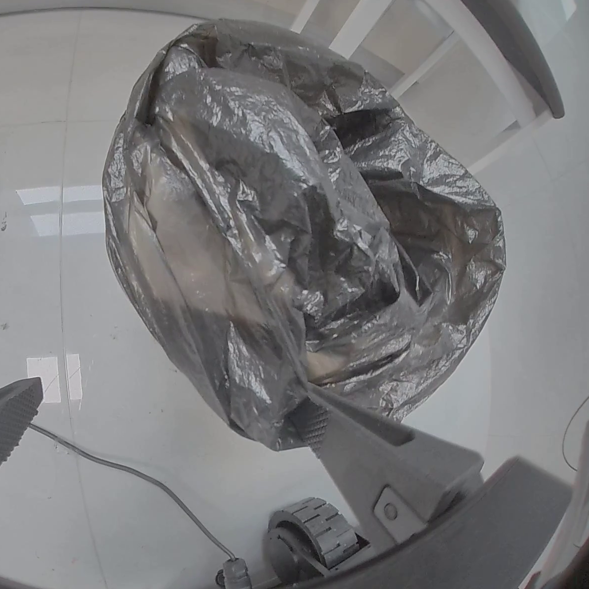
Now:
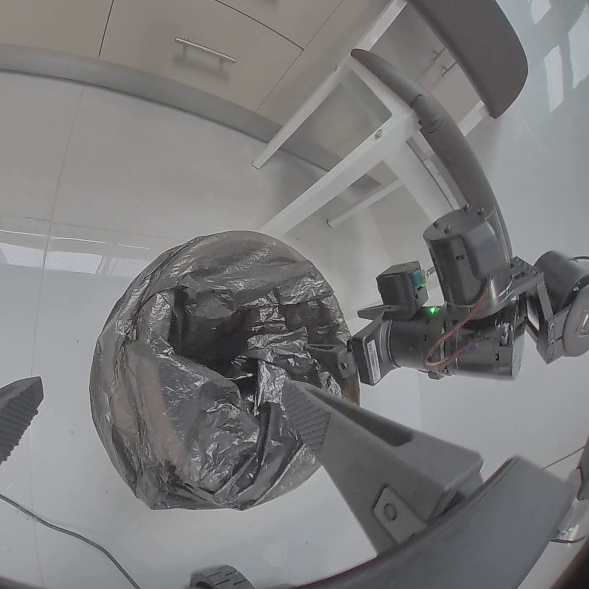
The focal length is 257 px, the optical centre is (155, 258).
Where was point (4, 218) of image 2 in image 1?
[16, 127]
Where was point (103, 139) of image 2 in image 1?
[110, 47]
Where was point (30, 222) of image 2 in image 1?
[44, 125]
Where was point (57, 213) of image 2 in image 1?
[72, 113]
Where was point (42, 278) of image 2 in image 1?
[63, 173]
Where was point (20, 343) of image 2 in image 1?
[45, 241]
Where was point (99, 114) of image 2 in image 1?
[101, 28]
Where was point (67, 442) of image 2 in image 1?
[109, 350]
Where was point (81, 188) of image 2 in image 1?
[94, 89]
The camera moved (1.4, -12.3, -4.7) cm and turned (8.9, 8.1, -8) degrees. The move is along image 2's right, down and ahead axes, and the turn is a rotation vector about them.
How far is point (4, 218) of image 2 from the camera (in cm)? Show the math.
Same point in image 1: (16, 127)
Lens distortion: too large to triangulate
Depth ≈ 41.0 cm
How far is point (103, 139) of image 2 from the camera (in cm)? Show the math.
Same point in image 1: (110, 47)
Lens distortion: too large to triangulate
Depth ≈ 56.1 cm
